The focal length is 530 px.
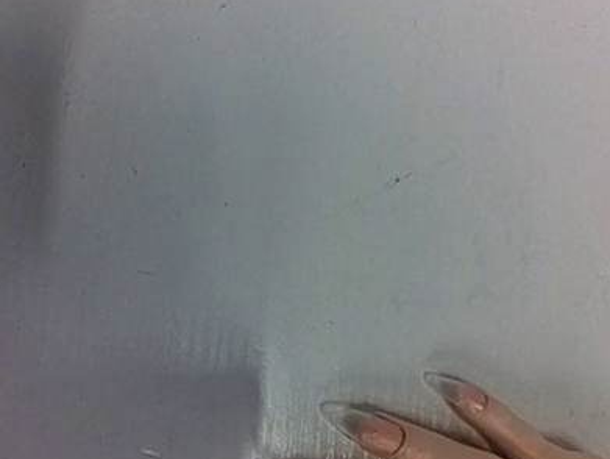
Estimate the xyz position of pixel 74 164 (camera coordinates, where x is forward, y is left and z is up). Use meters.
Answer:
(0.126, 0.059, 0.016)

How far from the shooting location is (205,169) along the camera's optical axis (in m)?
0.138

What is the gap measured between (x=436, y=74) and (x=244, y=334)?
10.6 cm

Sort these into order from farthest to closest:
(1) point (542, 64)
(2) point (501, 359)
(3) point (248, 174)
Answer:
(1) point (542, 64) > (2) point (501, 359) > (3) point (248, 174)

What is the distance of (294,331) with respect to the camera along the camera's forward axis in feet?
0.467

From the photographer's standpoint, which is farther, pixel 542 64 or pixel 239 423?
pixel 542 64

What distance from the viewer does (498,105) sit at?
181mm

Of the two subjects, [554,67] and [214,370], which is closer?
[214,370]

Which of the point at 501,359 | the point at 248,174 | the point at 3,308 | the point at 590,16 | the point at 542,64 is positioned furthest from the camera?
the point at 590,16

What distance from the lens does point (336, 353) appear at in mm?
146

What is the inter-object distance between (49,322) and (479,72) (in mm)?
160

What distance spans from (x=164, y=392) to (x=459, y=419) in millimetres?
90

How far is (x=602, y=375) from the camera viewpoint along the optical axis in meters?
0.188

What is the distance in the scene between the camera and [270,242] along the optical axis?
0.143m

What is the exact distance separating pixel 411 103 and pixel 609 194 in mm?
105

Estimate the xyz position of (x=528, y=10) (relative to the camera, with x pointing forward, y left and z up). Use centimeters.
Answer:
(19.5, -9.2, 9.1)

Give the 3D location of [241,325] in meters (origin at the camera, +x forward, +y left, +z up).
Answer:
(0.137, 0.017, -0.025)

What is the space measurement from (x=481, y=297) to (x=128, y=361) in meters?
0.111

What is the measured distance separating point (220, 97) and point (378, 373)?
0.090 meters

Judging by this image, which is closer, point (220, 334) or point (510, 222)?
point (220, 334)

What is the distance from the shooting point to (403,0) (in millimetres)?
170

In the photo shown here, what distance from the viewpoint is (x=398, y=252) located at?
0.516 feet

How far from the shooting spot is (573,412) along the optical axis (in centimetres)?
18.0
